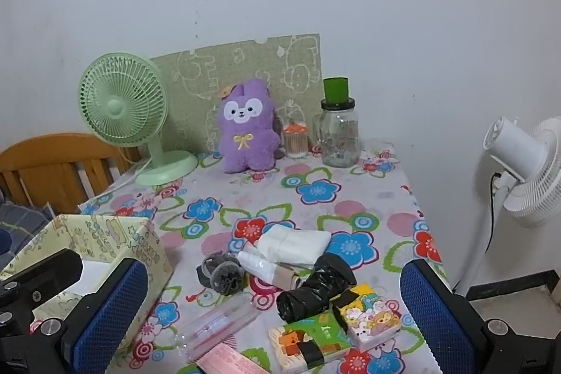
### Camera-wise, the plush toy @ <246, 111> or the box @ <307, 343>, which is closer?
box

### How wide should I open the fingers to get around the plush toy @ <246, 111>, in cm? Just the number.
12.5

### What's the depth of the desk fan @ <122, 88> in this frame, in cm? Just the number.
55.0

